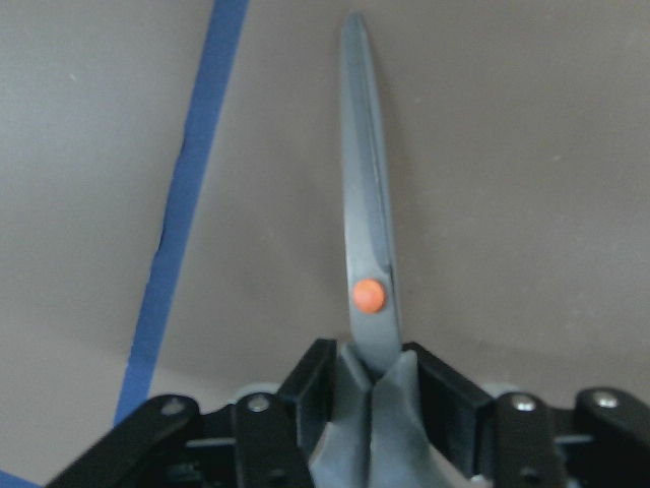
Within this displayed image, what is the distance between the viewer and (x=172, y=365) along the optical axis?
0.529 ft

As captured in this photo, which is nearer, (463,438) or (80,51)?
(463,438)

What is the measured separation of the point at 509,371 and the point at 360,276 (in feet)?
0.191

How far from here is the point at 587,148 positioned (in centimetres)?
13.5

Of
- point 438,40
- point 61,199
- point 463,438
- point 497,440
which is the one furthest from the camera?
point 61,199

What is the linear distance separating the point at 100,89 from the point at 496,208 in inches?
4.97

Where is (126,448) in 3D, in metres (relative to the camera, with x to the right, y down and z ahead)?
(-0.038, 0.038, 0.086)

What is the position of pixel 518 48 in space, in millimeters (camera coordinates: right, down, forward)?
(52, -54, 132)

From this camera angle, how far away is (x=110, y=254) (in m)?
0.156

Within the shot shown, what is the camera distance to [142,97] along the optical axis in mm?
146

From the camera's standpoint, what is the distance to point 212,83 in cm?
14.3

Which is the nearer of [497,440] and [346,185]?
[497,440]

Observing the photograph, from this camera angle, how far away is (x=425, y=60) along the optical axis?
0.135 metres

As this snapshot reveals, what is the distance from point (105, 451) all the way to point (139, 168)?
91 millimetres

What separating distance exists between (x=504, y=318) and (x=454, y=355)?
0.063 ft

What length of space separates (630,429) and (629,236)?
0.068 metres

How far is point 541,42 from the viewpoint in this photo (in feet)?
0.430

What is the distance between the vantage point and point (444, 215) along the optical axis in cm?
14.2

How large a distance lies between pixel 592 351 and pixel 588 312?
0.041 feet

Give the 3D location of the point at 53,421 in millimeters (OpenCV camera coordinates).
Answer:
(-101, 64, 170)

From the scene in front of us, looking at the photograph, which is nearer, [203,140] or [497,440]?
[497,440]

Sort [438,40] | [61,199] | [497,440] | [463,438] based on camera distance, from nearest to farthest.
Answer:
1. [497,440]
2. [463,438]
3. [438,40]
4. [61,199]

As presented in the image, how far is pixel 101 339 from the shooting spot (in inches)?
6.39
